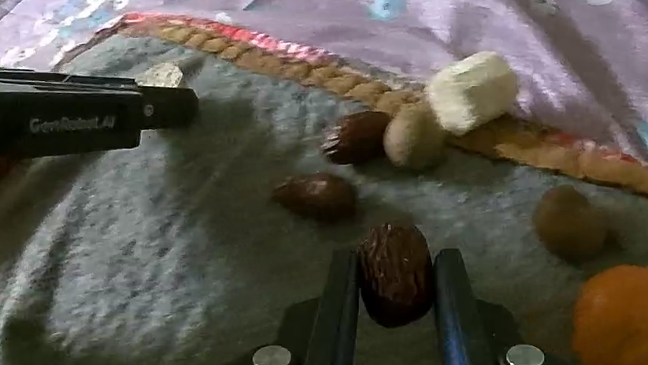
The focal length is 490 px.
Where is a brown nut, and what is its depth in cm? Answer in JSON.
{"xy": [397, 273], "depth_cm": 11.0}
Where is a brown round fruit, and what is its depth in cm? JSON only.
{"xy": [568, 223], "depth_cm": 14.8}
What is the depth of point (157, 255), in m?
0.179
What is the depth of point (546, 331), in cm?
14.2
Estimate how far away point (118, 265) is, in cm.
17.8
